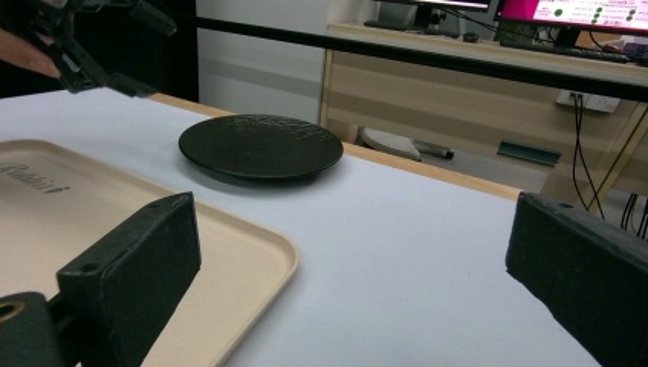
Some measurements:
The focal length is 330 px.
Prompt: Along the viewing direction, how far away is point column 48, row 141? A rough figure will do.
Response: 418mm.

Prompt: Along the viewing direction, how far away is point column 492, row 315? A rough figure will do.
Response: 243mm.

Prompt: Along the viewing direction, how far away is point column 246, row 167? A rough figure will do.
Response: 389mm.

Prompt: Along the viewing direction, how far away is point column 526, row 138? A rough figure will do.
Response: 1262mm.

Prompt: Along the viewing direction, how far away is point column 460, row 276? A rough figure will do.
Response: 278mm.

